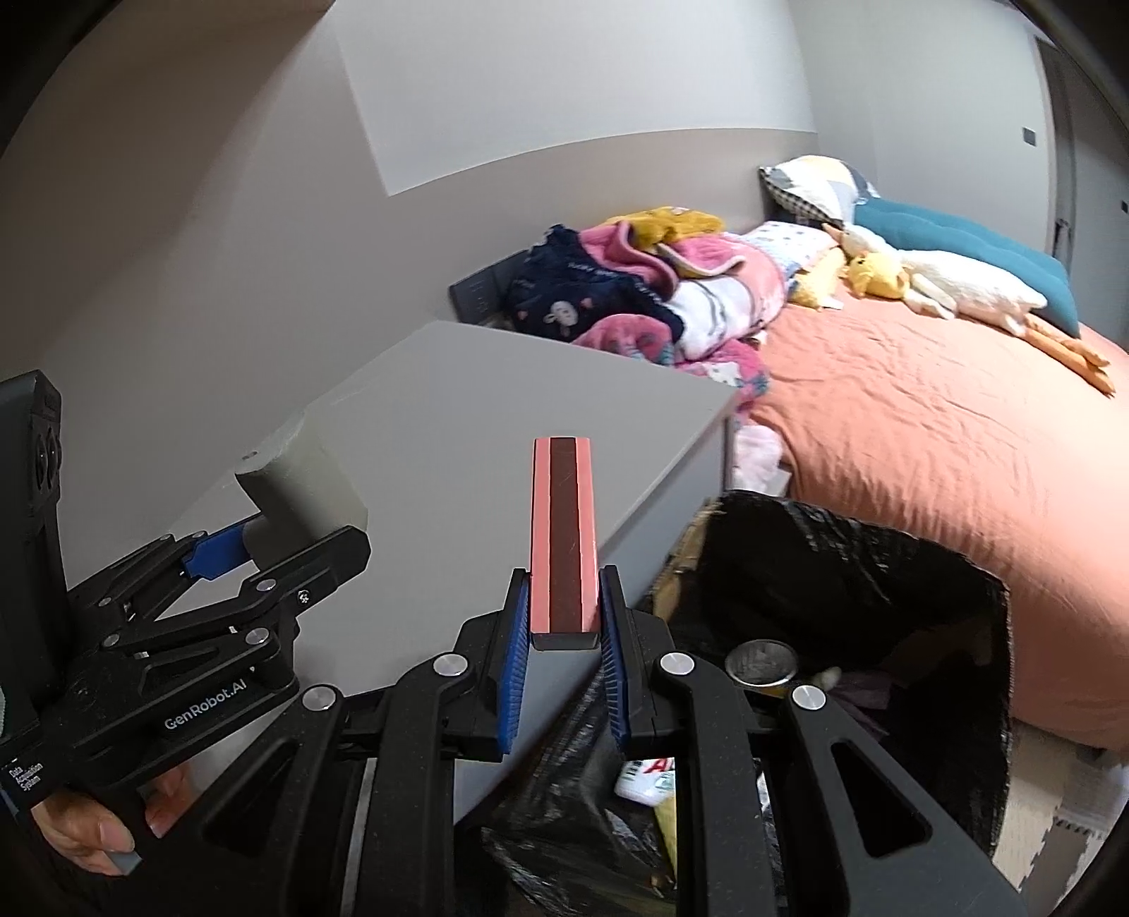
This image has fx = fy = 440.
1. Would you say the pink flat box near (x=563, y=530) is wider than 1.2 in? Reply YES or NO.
NO
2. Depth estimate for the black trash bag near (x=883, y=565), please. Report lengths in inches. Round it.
about 12 in
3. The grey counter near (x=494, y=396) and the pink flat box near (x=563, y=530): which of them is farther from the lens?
the grey counter
